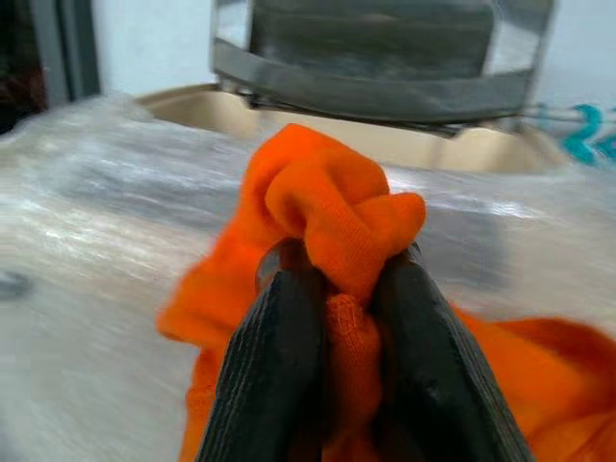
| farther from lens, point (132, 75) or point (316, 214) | point (132, 75) |
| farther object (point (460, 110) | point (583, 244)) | point (460, 110) |
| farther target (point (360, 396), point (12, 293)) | point (12, 293) |
